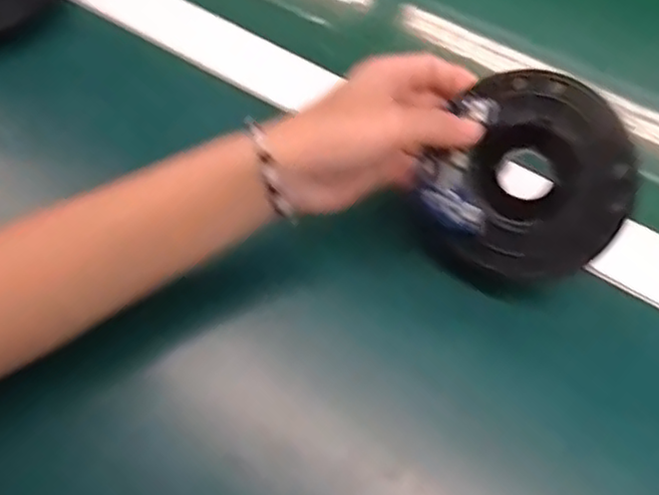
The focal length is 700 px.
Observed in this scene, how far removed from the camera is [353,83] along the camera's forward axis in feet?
1.093

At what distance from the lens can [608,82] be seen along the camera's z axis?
99.8 cm

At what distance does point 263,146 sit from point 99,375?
0.531 feet

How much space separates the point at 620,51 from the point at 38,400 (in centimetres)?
90.0

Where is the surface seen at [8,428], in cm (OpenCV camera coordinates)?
(-15.8, 8.6, 37.0)

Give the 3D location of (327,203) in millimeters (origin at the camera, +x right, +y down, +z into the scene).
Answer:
(0, -24, 340)

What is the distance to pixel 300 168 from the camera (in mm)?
322

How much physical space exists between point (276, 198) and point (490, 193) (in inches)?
4.21

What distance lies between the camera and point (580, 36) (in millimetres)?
1012

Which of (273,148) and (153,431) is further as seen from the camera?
(153,431)

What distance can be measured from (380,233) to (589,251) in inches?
4.69

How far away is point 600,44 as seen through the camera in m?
0.997

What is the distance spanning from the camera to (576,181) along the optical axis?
1.092ft

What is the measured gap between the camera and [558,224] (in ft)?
1.102

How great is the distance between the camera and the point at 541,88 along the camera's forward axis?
33.9 centimetres

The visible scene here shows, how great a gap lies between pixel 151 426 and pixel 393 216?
173mm

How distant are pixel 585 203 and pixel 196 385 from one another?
23.0cm

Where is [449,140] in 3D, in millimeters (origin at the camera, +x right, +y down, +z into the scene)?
(60, -54, 334)

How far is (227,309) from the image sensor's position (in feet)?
1.332
